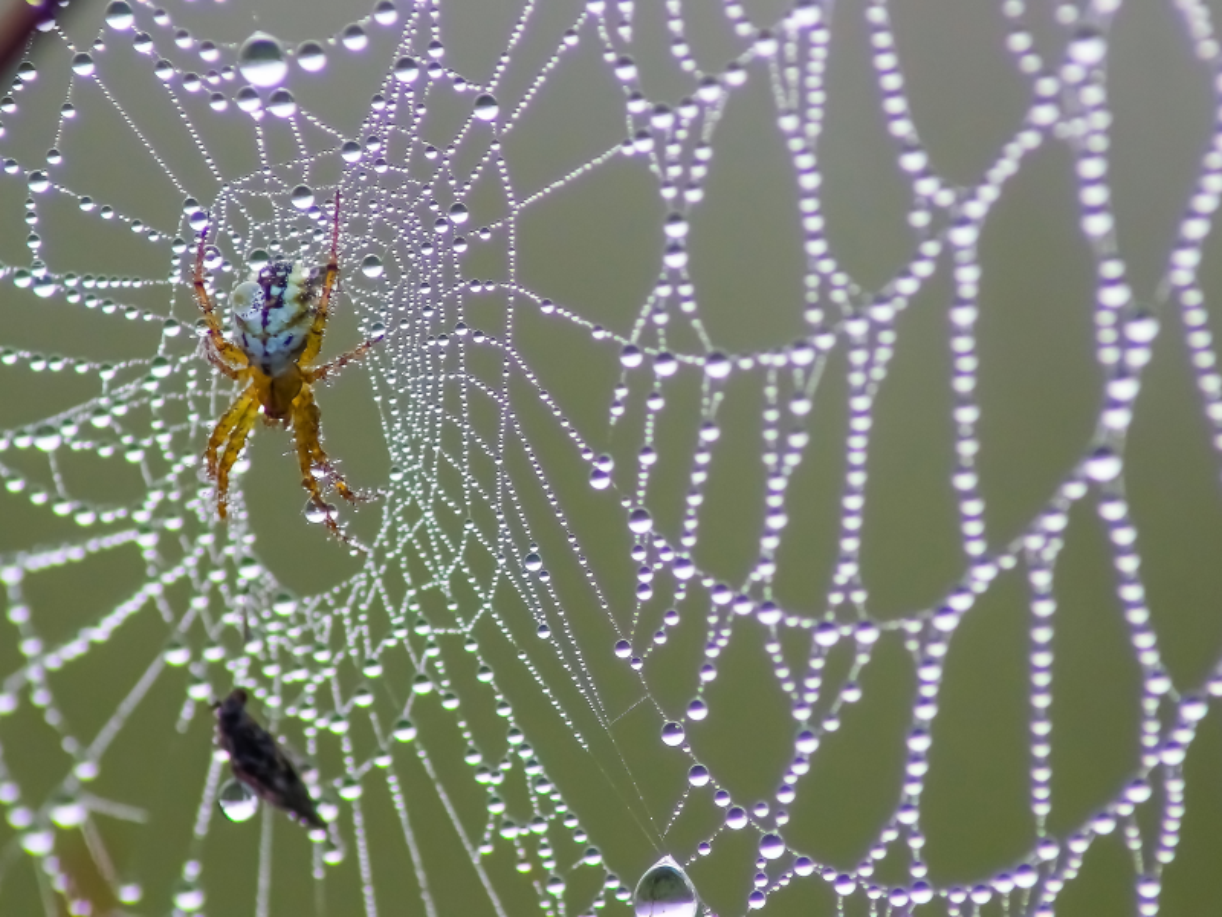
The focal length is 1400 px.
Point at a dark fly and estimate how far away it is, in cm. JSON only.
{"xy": [261, 761], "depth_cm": 5.2}
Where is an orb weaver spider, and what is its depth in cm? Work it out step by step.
Pixel: (278, 370)
Edge pixels: (269, 263), (330, 532)
Apparent span = sqrt((330 - 269)^2 + (532 - 263)^2) = 276 px
Real span: about 1.3 cm
Depth = focal length * real span / apparent span = 1400 * 1.3 / 276 = 6.6 cm
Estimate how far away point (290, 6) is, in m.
0.089
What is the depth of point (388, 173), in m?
0.071
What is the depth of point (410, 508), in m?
0.088
